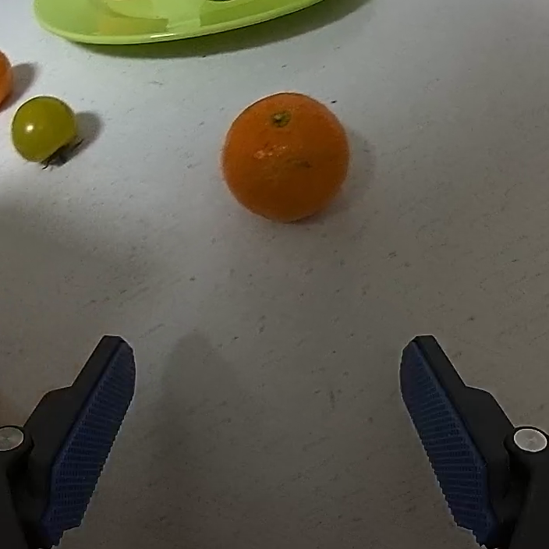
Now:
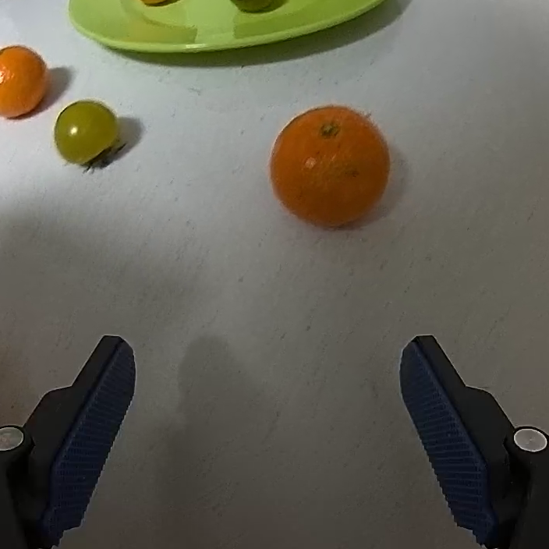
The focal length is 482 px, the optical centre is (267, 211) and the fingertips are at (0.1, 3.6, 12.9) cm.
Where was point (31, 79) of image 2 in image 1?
out of view
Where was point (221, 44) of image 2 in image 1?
[184, 34]
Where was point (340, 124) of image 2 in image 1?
[291, 113]
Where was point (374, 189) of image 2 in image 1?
[331, 181]
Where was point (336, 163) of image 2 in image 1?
[286, 154]
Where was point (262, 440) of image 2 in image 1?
[251, 437]
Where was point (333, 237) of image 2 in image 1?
[290, 232]
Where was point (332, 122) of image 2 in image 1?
[283, 110]
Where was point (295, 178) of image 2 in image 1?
[245, 171]
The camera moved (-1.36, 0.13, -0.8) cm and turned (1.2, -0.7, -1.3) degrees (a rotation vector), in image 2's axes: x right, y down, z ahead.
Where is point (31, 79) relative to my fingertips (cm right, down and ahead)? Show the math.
Match in image 1: out of view, so can't triangulate
Estimated depth ≈ 22.4 cm
Right of the camera ≈ -12.4 cm
Down from the camera ≈ -6.9 cm
Offset = (right, down, depth) − fingertips = (-12.4, -6.9, 22.4) − (0.1, 3.6, 12.9) = (-12.5, -10.5, 9.5) cm
Would closing now pinch that exact spot? no
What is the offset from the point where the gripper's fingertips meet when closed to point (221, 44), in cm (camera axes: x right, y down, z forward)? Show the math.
Match in image 1: (184, 34)
Lens distortion: too large to triangulate
Estimated depth ≈ 22.1 cm
Right of the camera ≈ -2.2 cm
Down from the camera ≈ -8.0 cm
Offset = (right, down, depth) − fingertips = (-2.2, -8.0, 22.1) − (0.1, 3.6, 12.9) = (-2.3, -11.6, 9.2) cm
Would closing now pinch that exact spot? no
